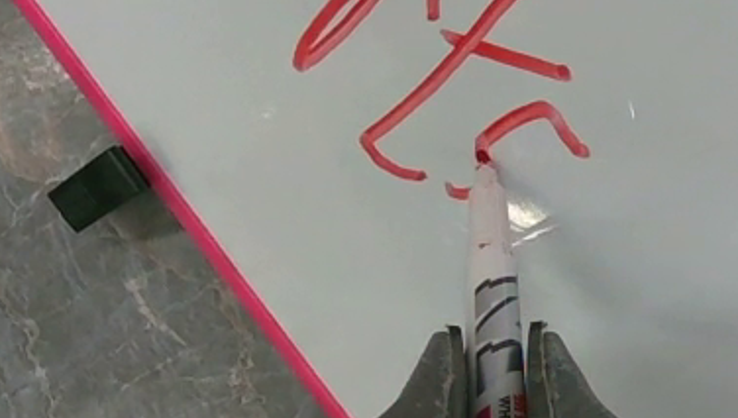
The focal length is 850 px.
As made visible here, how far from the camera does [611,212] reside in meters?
0.174

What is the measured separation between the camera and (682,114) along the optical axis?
6.29 inches

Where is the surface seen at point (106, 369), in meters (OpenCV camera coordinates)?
(-0.074, 0.047, 0.259)

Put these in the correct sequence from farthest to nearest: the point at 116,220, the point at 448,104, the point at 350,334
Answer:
the point at 116,220 → the point at 350,334 → the point at 448,104

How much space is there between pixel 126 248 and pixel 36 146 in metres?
0.038

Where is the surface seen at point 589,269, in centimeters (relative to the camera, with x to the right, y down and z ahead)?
(4.9, 1.3, 18.1)

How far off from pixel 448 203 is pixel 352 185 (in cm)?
2.5

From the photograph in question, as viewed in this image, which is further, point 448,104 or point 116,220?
point 116,220

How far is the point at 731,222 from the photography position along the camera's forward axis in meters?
0.162

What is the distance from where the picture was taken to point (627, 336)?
7.17 inches

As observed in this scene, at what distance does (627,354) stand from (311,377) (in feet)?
0.296

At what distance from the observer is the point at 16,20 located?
0.261m

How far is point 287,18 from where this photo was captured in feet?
0.650

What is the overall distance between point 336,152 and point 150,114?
0.054 m

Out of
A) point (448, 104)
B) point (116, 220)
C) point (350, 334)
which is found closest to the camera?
point (448, 104)

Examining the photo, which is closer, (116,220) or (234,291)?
(234,291)

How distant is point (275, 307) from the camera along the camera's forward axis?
9.12 inches

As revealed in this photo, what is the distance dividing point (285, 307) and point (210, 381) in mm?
47

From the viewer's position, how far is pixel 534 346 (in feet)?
0.438

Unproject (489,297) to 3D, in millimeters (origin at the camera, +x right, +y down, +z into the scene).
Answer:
(22, 16, 151)

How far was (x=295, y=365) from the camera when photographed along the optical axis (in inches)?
9.36

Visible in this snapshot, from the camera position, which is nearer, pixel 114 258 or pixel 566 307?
pixel 566 307

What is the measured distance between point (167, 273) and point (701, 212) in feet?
0.522
